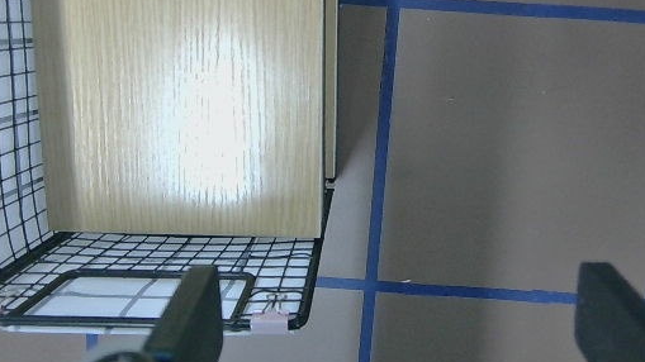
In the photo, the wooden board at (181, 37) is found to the left of the gripper.
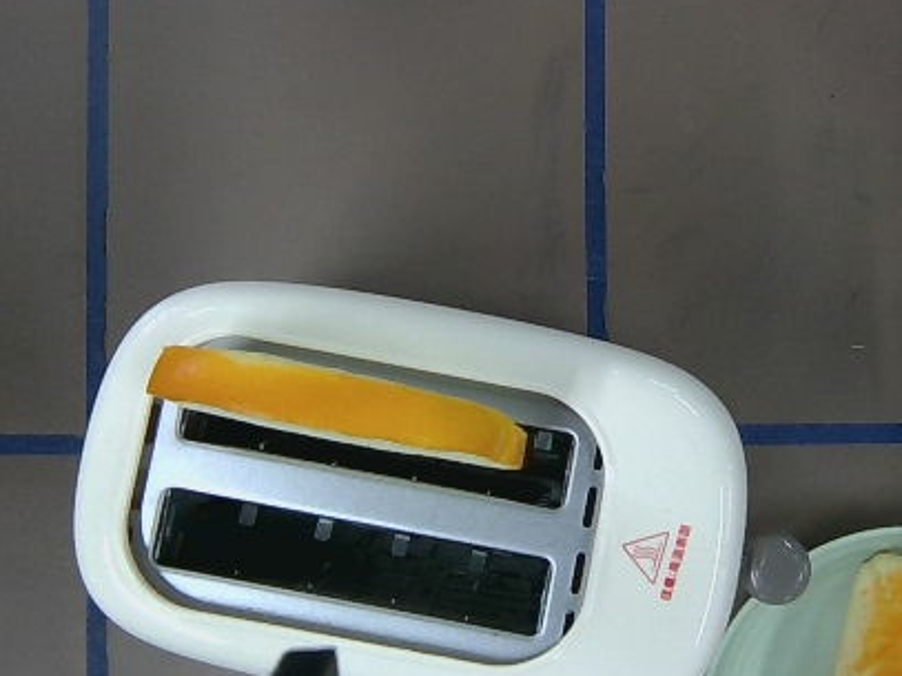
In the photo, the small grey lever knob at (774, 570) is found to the right of the gripper.
